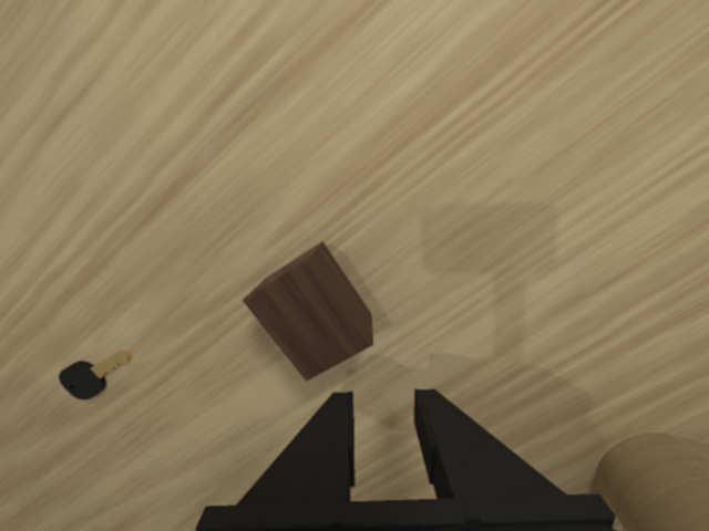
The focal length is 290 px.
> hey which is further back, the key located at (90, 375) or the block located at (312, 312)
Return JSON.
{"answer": "key"}
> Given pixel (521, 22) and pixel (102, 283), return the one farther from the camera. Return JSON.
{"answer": "pixel (102, 283)"}
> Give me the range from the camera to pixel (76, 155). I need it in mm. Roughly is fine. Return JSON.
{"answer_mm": 141}
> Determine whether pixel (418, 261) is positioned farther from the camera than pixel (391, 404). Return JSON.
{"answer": false}
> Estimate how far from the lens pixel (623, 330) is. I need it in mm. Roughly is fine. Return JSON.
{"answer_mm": 157}
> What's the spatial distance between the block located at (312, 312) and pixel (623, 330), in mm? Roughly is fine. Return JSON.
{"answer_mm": 170}
